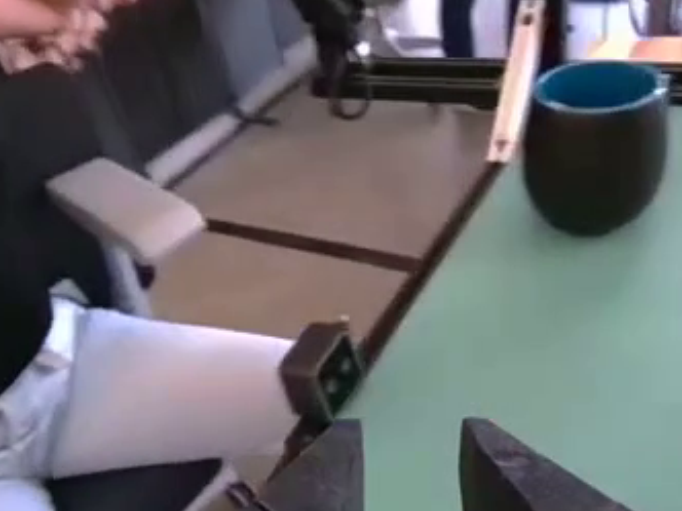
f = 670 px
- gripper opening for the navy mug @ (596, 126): 97 mm
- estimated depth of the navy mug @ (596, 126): 439 mm
